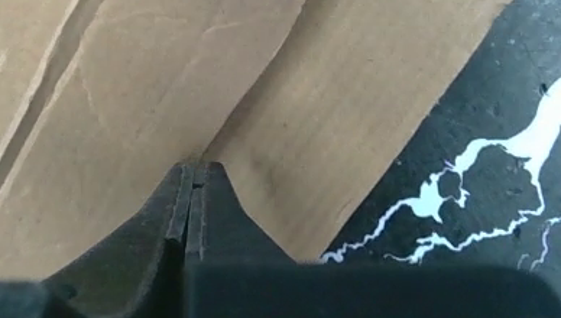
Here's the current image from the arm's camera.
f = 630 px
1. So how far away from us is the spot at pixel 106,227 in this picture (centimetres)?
Around 14.4 cm.
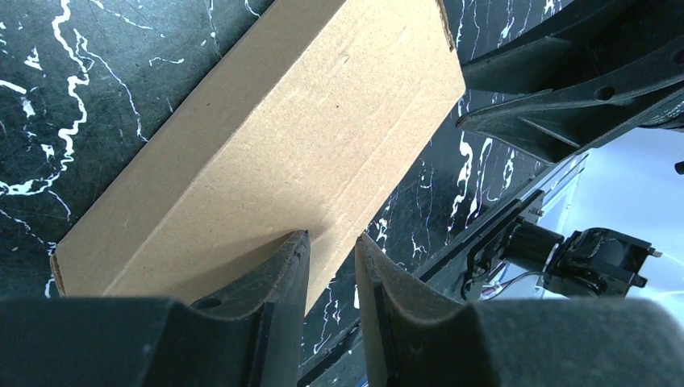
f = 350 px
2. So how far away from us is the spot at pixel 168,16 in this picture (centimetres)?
Around 13.0 cm.
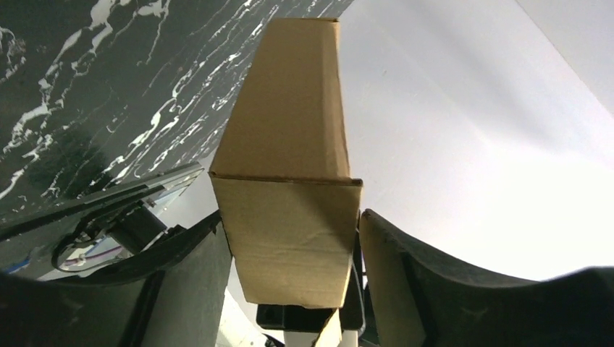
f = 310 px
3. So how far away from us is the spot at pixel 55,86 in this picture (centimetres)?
Around 16.3 cm.
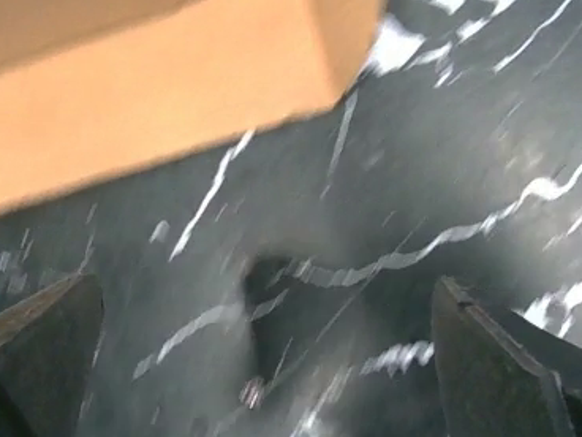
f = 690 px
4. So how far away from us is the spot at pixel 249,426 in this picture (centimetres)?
Around 20.5 cm.
